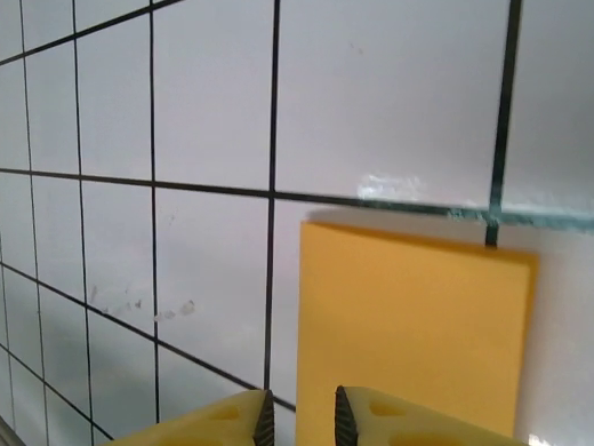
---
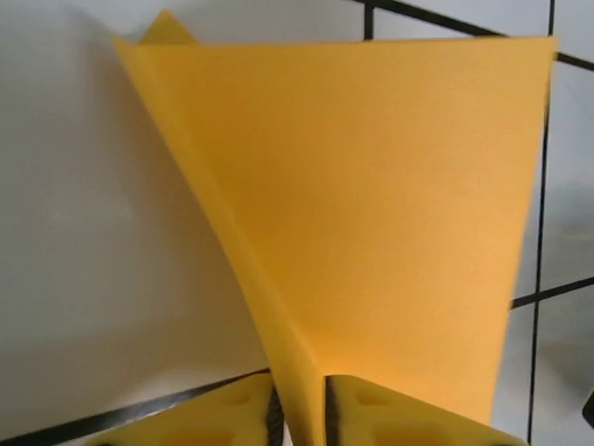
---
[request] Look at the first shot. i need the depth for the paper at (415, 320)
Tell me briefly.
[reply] About 16.2cm.
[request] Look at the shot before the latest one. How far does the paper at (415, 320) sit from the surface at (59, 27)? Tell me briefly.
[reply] Roughly 34.0cm in a straight line.
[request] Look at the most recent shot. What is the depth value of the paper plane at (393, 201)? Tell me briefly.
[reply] That's 9.6cm.
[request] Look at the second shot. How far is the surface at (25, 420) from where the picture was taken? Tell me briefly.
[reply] The camera is 8.7cm from the surface at (25, 420).
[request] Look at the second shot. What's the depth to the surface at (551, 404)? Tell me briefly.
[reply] Somewhere near 20.9cm.
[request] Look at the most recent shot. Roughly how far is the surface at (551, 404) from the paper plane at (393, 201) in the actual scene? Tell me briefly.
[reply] Straight line: 17.3cm.
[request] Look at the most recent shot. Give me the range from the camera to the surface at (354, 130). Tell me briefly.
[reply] Approximately 8.9cm.
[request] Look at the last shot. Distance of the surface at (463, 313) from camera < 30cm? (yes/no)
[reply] Yes
